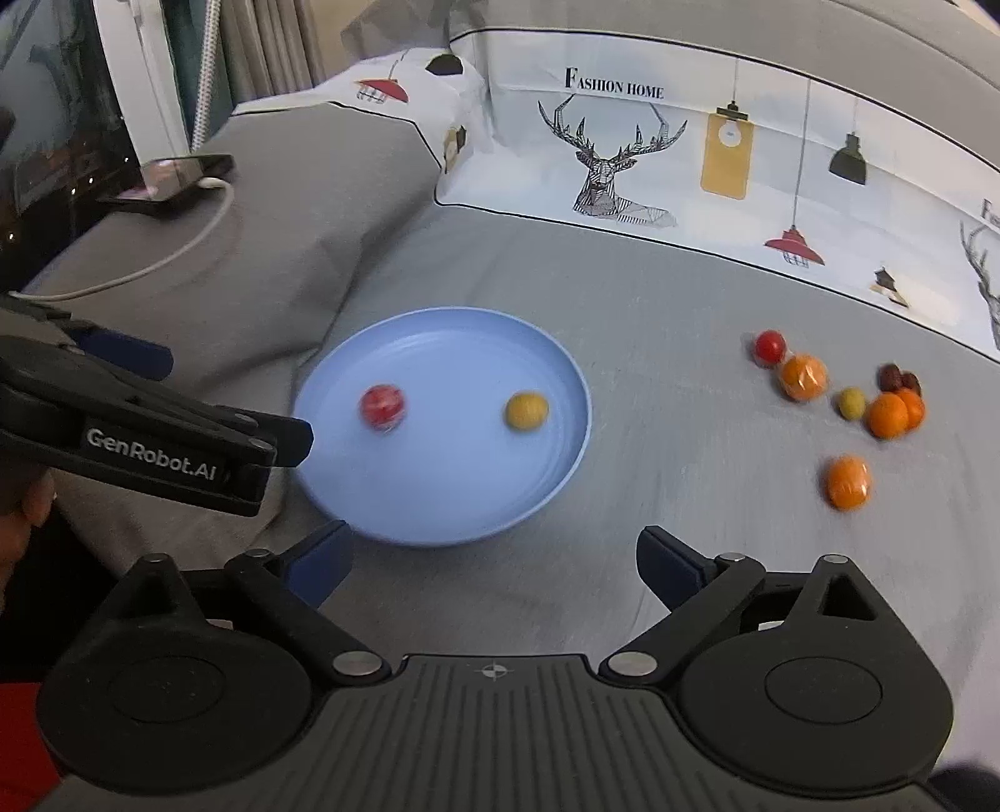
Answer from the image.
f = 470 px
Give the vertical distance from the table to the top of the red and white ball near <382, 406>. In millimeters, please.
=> 29
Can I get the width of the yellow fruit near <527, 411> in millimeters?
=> 28
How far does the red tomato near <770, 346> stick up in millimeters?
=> 21
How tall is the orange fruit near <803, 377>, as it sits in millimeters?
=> 31
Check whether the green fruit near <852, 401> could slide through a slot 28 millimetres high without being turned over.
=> yes
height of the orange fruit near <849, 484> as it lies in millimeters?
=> 25
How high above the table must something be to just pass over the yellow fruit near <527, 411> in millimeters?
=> 22
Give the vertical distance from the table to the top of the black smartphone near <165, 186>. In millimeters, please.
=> 181
